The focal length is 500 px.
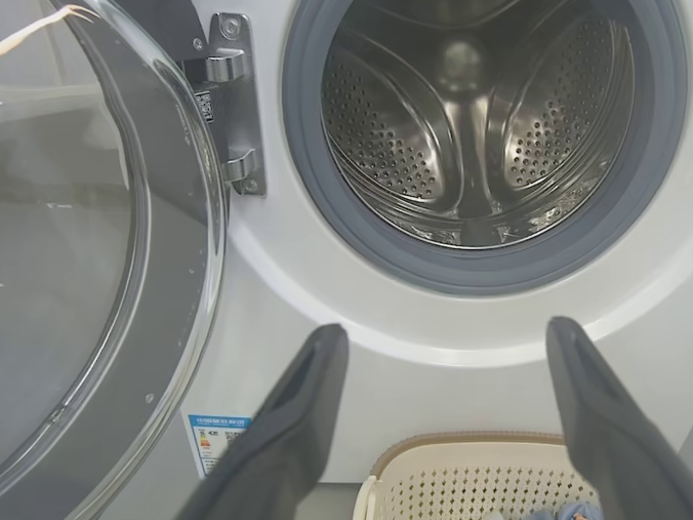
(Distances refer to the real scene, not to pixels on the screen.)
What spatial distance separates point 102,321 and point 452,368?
0.306m

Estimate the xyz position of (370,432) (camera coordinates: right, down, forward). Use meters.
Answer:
(0.027, 0.184, 0.558)

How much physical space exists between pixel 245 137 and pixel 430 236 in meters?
0.179

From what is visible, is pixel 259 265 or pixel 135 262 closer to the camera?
pixel 135 262

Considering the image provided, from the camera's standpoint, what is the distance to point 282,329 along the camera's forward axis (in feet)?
1.600

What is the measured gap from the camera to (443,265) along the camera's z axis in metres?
0.469

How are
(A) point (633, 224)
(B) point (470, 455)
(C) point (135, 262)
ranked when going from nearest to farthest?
1. (C) point (135, 262)
2. (A) point (633, 224)
3. (B) point (470, 455)

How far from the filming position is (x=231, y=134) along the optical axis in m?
0.391

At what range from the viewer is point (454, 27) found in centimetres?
62.5

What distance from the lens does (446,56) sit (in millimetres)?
654

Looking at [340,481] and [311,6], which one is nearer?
[311,6]

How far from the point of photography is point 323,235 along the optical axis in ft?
1.478

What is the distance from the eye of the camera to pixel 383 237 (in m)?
0.452

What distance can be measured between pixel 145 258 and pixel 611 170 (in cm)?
36.7

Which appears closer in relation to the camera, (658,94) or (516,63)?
(658,94)

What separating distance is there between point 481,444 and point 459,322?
0.462 feet

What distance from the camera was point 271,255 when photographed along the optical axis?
467mm

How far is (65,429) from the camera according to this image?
0.322 meters

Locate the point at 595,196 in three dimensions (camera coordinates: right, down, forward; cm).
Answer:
(22.4, -5.8, 43.1)

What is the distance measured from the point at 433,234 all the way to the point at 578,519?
1.029 feet

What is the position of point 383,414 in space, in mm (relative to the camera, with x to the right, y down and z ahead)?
(40, 161, 542)

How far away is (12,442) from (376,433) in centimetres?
33.5

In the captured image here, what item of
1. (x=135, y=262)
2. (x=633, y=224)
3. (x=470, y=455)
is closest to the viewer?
(x=135, y=262)
